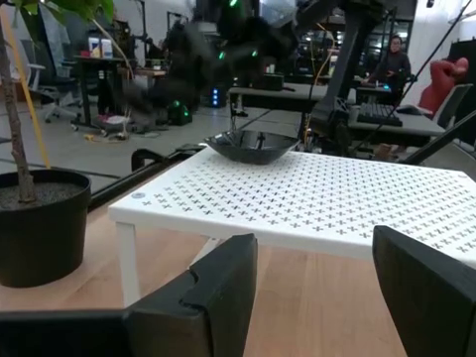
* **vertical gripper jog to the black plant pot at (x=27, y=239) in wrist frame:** down by 10.6 cm
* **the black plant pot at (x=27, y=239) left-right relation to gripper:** left
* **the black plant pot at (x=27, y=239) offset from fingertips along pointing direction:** 17.9 cm
